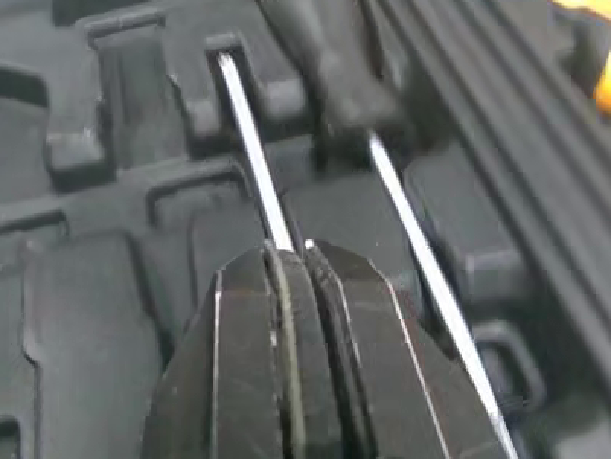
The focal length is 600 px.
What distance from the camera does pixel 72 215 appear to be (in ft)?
0.467

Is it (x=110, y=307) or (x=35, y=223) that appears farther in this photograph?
(x=35, y=223)

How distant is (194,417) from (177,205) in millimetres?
90

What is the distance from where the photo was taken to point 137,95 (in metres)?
0.163

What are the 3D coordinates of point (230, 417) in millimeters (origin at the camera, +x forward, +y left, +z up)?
(60, 8, -19)

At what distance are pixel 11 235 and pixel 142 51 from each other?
0.068 m

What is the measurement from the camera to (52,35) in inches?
6.45

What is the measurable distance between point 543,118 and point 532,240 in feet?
0.102

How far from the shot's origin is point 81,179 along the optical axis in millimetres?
144

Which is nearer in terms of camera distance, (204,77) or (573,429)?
(573,429)

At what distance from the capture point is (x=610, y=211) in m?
0.121

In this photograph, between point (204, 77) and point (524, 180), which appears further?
point (204, 77)

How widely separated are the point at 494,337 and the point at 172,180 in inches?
3.18

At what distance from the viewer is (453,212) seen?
128 mm

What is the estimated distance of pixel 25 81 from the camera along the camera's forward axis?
16.0 centimetres

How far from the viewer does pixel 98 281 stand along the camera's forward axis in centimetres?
12.2

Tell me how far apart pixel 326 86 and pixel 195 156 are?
0.037 metres

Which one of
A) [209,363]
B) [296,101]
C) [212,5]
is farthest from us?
[212,5]

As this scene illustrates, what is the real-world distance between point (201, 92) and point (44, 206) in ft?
0.159

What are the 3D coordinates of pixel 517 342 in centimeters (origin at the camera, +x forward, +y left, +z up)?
(11.9, -4.0, -2.1)

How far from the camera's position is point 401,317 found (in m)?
0.076

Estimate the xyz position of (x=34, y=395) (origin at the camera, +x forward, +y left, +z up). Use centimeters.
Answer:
(10.9, 5.1, -3.1)

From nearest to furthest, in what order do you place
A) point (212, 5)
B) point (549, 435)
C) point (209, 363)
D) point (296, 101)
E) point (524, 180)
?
point (209, 363) < point (549, 435) < point (524, 180) < point (296, 101) < point (212, 5)
